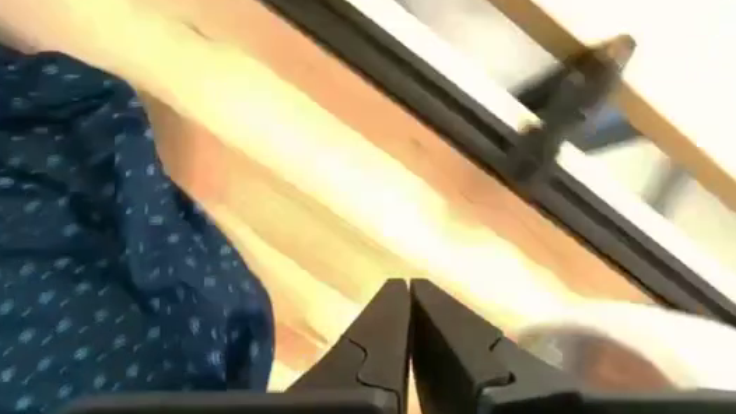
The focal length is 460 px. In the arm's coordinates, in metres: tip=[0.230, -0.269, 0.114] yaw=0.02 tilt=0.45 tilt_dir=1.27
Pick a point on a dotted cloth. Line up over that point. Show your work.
Dotted cloth: pixel (88, 294)
Spot straight below the gripper: (353, 275)
Gap right in the picture ≈ -0.122 m
Gap up in the picture ≈ -0.009 m
Picture right, in the arm's axes = (cos(yaw), sin(yaw)) = (cos(0.02), sin(0.02)) = (1.000, 0.020)
Picture up, in the arm's axes = (-sin(yaw), cos(yaw)) = (-0.020, 1.000)
Move = gap right × picture right + gap up × picture up = -0.122 × (1.000, 0.020) + (-0.009) × (-0.020, 1.000) = (-0.122, -0.011) m
New position = tip + move = (0.230, -0.269) + (-0.122, -0.011) = (0.108, -0.280) m
Length of the move = √((-0.122)² + (-0.011)²) = 0.122 m
Already lined up (within 0.02 m)? 0.122 ≥ 0.02, so no
